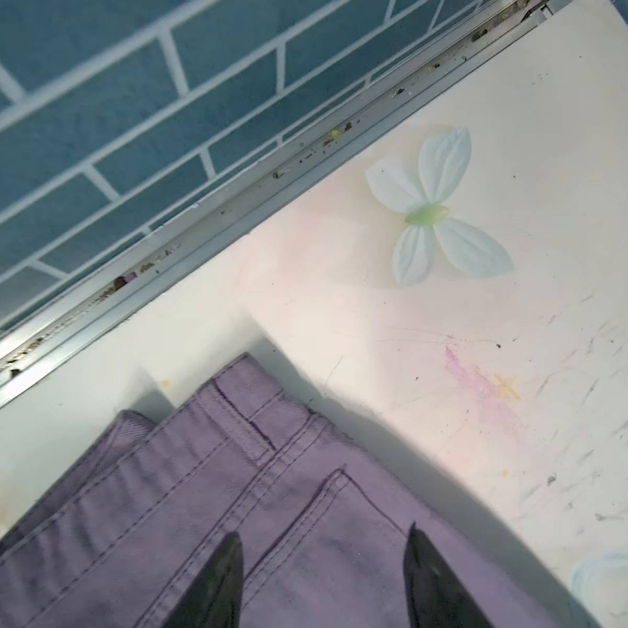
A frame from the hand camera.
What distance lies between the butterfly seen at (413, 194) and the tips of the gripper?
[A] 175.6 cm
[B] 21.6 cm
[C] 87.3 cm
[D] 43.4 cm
[B]
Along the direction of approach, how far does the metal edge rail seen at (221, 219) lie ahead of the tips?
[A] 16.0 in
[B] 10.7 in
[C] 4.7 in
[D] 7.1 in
[D]
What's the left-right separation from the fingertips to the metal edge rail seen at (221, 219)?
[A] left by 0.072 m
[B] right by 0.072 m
[A]
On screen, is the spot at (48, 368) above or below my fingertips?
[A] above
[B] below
[A]
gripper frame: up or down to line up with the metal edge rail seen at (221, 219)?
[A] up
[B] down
[A]
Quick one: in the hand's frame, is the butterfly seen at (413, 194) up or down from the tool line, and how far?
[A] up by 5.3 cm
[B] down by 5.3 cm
[A]
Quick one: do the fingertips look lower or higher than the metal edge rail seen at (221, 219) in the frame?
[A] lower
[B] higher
[A]
